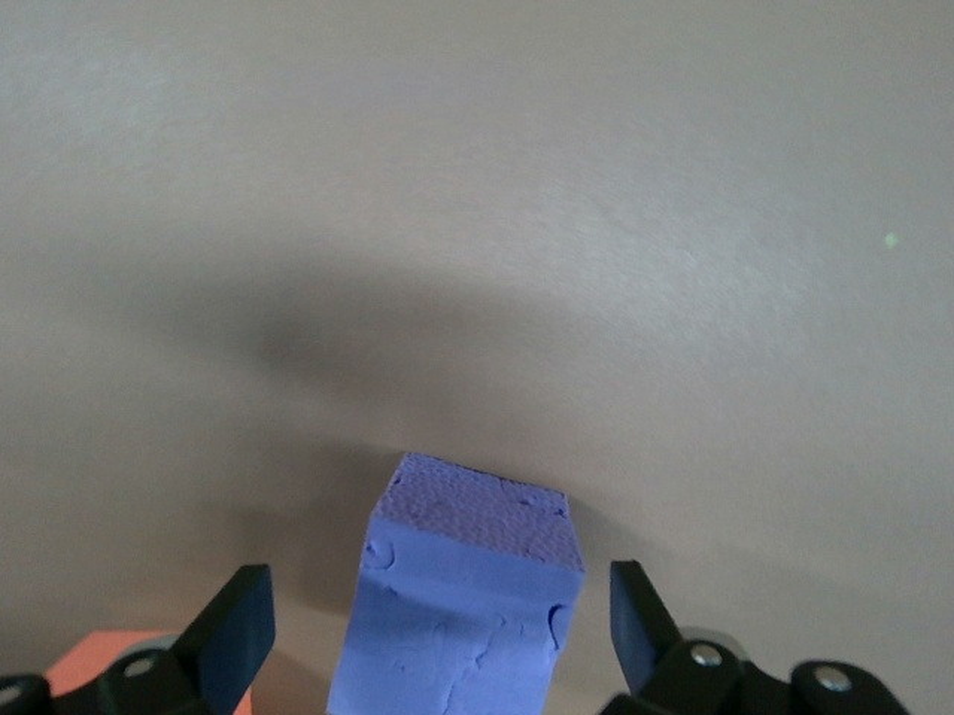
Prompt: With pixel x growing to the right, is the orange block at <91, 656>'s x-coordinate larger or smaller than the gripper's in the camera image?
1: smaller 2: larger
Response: 1

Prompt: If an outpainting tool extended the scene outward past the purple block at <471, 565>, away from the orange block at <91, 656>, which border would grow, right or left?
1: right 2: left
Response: 1

